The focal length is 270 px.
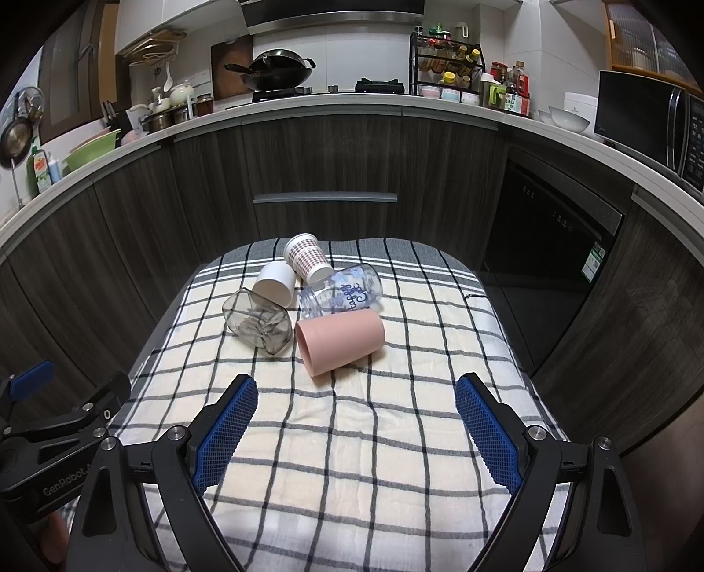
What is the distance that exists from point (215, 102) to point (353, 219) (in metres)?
1.21

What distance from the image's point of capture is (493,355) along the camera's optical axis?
1.223 feet

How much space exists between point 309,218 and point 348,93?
543 mm

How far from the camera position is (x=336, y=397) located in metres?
0.33

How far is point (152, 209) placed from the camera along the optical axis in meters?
0.85

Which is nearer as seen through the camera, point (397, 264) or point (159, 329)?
point (397, 264)

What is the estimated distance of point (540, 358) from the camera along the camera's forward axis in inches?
24.82

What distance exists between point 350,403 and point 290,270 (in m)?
0.24

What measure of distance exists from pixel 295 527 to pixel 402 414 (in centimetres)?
18.9

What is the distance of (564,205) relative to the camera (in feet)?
1.65

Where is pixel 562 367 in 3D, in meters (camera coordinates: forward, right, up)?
(0.519, 0.522, -0.164)

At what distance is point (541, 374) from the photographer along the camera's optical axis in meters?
0.61

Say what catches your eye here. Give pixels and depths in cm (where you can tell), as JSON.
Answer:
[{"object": "small white cup", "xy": [276, 284], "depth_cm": 41.7}, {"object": "pink cup", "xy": [339, 341], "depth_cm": 33.0}, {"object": "smoky square glass", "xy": [259, 328]}, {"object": "clear printed tumbler", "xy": [341, 296]}, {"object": "dotted paper cup", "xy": [308, 258], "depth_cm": 47.0}]

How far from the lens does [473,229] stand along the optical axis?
1048 millimetres

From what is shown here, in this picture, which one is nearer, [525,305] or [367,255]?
[367,255]

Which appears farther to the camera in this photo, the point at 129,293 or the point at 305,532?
the point at 129,293

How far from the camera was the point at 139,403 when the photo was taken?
0.939 ft

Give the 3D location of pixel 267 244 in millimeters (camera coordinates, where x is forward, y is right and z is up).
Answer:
(616, -210, 139)
